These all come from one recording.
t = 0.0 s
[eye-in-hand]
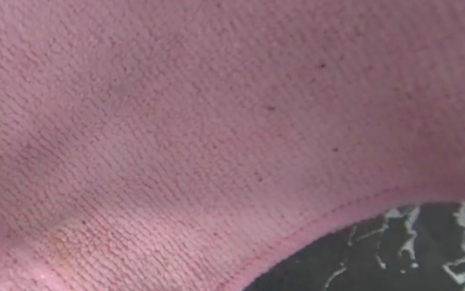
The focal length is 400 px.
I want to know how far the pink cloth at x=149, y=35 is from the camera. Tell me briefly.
Approximately 4.0 in.
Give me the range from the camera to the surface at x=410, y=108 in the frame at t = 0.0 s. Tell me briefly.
That's 4.0 in.
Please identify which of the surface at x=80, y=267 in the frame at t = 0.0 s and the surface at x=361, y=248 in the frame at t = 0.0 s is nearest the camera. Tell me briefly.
The closer one is the surface at x=80, y=267 in the frame at t = 0.0 s.
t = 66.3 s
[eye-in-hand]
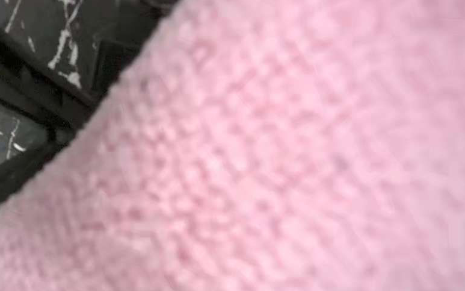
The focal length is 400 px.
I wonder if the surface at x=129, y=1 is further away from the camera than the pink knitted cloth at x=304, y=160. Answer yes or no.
Yes
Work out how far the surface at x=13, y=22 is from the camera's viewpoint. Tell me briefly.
Roughly 4.5 in.
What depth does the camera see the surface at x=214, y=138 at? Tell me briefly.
The camera is 2.2 in from the surface at x=214, y=138.
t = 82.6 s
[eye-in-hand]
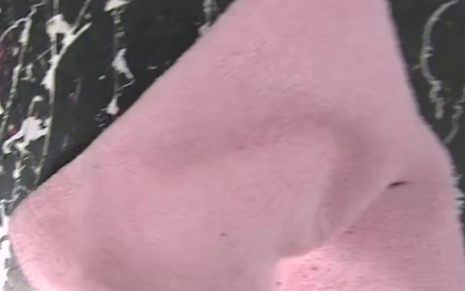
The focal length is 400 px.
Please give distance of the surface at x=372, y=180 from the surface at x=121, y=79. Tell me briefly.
About 3.7 in.
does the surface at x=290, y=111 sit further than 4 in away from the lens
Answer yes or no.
Yes
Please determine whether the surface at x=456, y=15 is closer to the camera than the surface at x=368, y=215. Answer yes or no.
No
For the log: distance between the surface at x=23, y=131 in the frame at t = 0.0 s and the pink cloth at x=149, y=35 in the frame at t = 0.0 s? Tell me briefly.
About 1.6 in, straight-line.
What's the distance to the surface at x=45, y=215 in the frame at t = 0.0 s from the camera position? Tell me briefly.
Roughly 4.0 in.
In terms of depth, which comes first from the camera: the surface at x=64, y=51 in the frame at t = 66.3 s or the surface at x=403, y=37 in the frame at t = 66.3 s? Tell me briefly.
The surface at x=403, y=37 in the frame at t = 66.3 s.
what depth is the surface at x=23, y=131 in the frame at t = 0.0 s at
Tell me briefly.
Maybe 3.7 in.
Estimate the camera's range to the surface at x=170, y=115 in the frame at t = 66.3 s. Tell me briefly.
I'd say 2.2 in.
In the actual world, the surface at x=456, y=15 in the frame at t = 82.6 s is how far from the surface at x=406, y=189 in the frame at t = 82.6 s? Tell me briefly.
My estimate is 2.7 in.
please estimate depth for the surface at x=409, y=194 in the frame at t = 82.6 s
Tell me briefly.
Approximately 6.4 in.
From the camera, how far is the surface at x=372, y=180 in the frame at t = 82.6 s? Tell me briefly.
Around 5.8 in.
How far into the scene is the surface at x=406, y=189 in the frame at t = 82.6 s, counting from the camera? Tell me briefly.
I'd say 6.4 in.
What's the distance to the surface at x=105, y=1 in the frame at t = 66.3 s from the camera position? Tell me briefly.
That's 4.5 in.
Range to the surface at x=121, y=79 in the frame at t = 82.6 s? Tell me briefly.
6.5 in or so.
